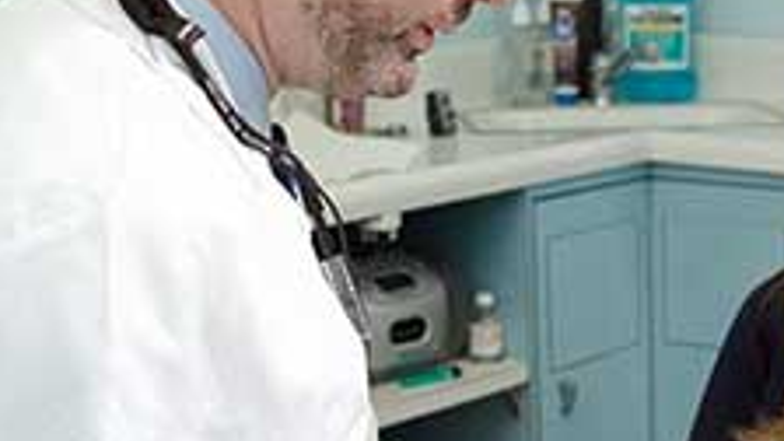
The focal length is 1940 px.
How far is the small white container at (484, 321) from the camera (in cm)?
311.9
